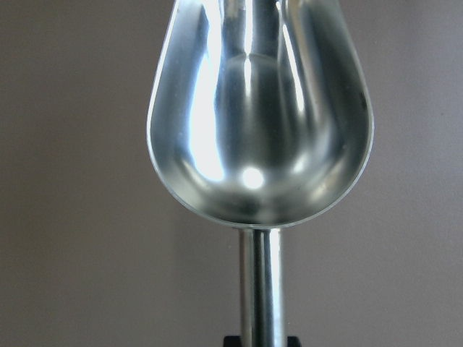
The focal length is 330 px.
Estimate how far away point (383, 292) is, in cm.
28.1
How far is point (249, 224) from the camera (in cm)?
12.8
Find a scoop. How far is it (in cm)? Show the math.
Location: (259, 133)
Edge pixels: (158, 173), (360, 173)
Size in pixels = 360 - 158 = 202 px
Actual size ~ 8.9 cm
Depth = focal length * actual size / size in pixels = 330 * 8.9 / 202 = 14.5 cm
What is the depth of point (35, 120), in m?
0.277
